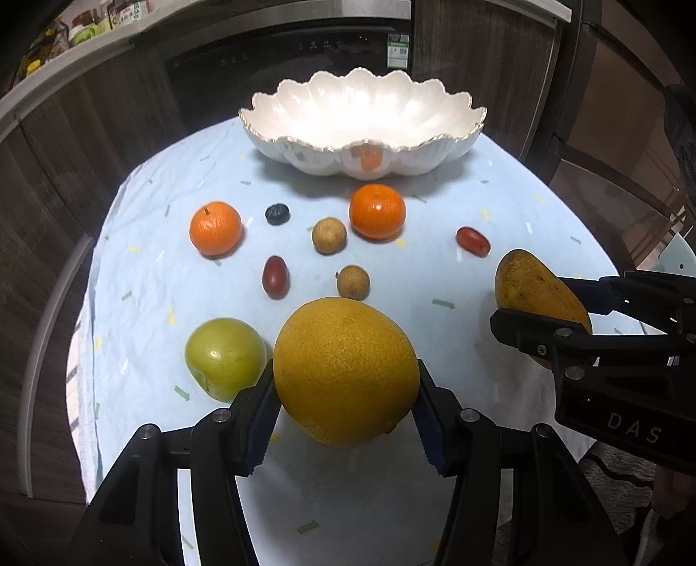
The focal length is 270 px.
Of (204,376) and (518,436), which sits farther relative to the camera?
(204,376)

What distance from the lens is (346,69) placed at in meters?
0.418

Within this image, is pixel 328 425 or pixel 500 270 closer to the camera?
pixel 328 425

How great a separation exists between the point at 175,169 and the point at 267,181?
0.577 feet

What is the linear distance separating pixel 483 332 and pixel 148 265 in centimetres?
29.3

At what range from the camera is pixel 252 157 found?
0.957 ft

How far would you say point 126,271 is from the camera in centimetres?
20.5

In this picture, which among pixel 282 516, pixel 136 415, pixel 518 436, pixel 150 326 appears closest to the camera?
pixel 518 436

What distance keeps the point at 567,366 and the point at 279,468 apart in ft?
0.486

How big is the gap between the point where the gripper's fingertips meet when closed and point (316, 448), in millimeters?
53

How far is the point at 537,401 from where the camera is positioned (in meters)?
0.134

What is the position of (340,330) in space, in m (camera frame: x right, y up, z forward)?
(-0.001, -0.011, 0.084)

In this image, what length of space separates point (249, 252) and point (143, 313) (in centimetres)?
10.9

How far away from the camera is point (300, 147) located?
0.611 feet

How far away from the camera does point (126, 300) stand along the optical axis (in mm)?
188

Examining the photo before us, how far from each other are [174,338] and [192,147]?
335mm

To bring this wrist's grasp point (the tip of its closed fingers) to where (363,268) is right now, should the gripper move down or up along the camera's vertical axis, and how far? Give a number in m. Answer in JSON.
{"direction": "up", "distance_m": 0.055}

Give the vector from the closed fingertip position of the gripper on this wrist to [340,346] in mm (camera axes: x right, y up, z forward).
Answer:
(-1, 19, -49)

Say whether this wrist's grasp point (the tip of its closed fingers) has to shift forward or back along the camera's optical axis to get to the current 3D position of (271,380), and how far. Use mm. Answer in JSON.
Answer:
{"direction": "back", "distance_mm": 35}

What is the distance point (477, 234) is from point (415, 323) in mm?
94

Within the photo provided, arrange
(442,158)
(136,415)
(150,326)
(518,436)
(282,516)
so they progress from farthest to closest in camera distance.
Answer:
(442,158), (150,326), (136,415), (282,516), (518,436)

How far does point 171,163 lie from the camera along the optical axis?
1.017 feet

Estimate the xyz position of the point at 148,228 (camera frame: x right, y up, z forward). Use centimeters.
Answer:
(-21.9, 7.5, 23.5)

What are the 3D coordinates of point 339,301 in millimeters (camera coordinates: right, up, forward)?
(-2, -2, 99)

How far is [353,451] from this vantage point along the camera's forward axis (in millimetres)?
131

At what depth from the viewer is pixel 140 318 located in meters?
0.178

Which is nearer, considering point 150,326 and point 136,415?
point 136,415
